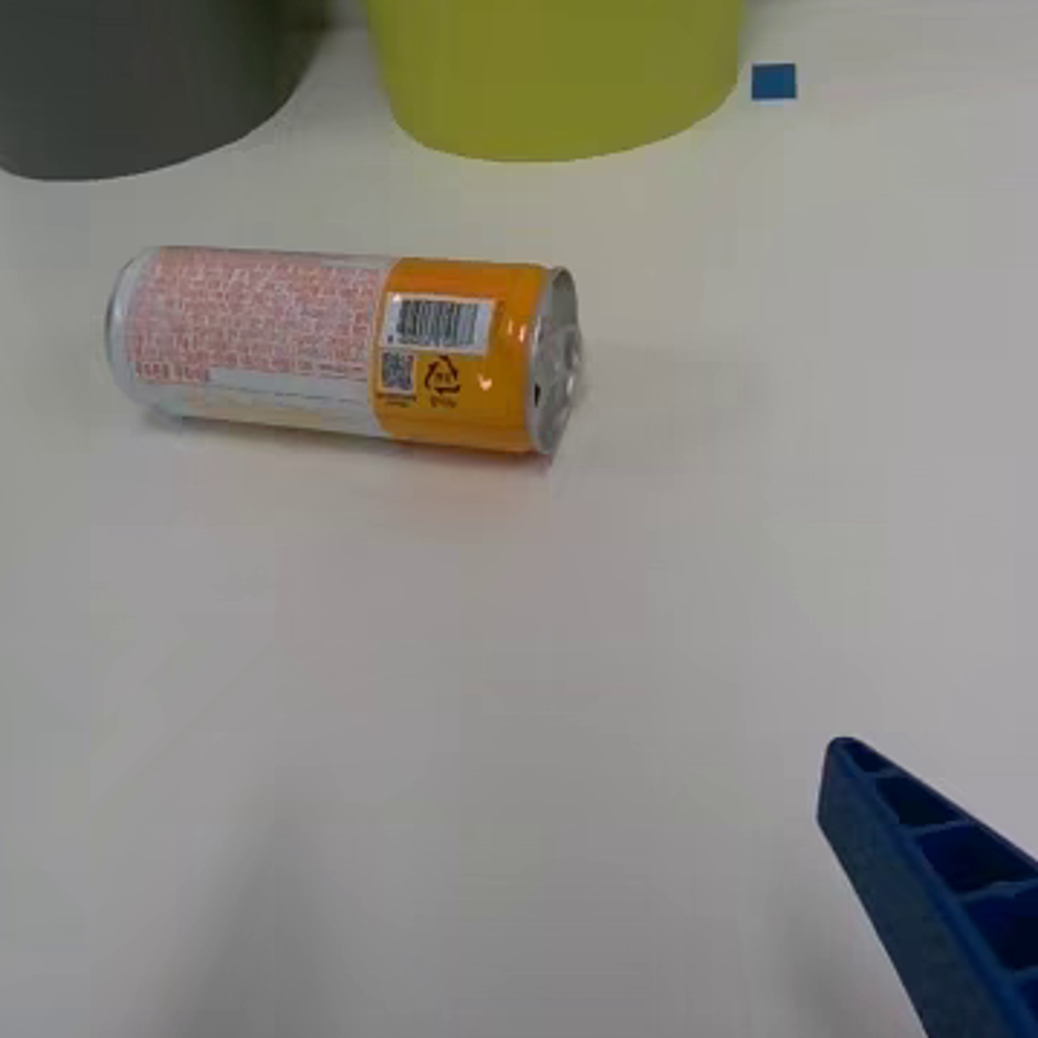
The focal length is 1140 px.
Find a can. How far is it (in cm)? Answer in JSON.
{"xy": [443, 354], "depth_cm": 30.3}
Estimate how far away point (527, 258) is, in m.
0.415
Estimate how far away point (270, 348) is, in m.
0.320
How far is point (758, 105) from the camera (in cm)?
48.7
